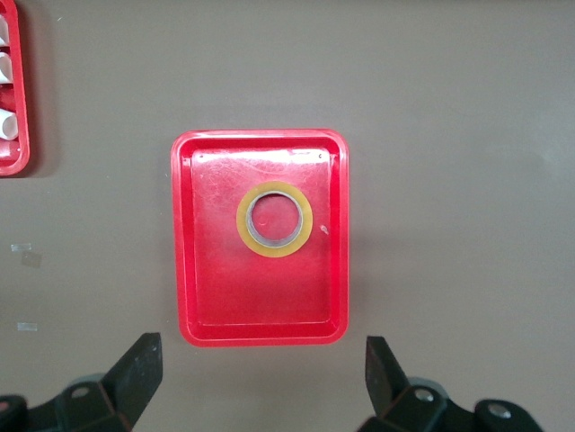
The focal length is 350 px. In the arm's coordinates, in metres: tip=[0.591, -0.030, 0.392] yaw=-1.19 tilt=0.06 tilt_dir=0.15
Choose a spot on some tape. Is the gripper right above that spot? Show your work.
Tape: pixel (268, 247)
Going straight down, the gripper lands at: (277, 241)
Error right in the picture: about -0.013 m
Error up in the picture: about -0.006 m
Picture right, in the arm's axes = (cos(yaw), sin(yaw)) = (cos(-1.19), sin(-1.19)) = (0.372, -0.928)
Picture up, in the arm's axes = (-sin(yaw), cos(yaw)) = (0.928, 0.372)
Move = error right * picture right + error up * picture up = -0.013 * (0.372, -0.928) + (-0.006) * (0.928, 0.372) = (-0.010, 0.010) m
Target = tip + move = (0.591, -0.030) + (-0.010, 0.010) = (0.581, -0.020) m
Distance to move = sqrt((-0.010)^2 + 0.010^2) = 0.014 m
Lined up (within 0.02 m)? 0.014 < 0.02, so yes
